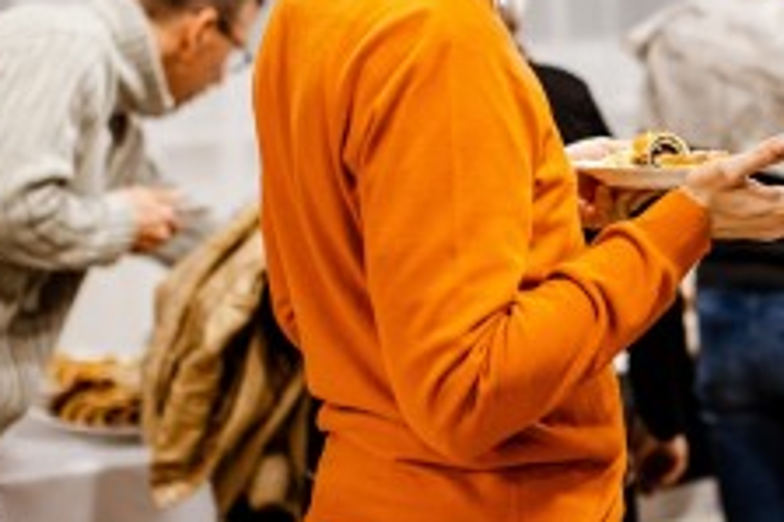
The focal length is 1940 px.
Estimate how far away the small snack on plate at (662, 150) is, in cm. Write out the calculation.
Edges: (620, 147), (720, 153)
Real size ≈ 9.4 cm
Size in the image = sqrt((720 - 620)^2 + (153 - 147)^2) = 100 px
Distance from the camera = focal length * real size / size in the image = 1940 * 9.4 / 100 = 182.4 cm
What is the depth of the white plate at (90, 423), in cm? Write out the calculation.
Edges: (28, 419), (138, 420)
Real size ≈ 16.5 cm
Size in the image = sqrt((138 - 28)^2 + (420 - 419)^2) = 110 px
Distance from the camera = focal length * real size / size in the image = 1940 * 16.5 / 110 = 291.0 cm
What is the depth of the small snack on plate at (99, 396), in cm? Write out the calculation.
Edges: (45, 393), (141, 393)
Real size ≈ 14.6 cm
Size in the image = 141 - 45 = 96 px
Distance from the camera = focal length * real size / size in the image = 1940 * 14.6 / 96 = 295.0 cm
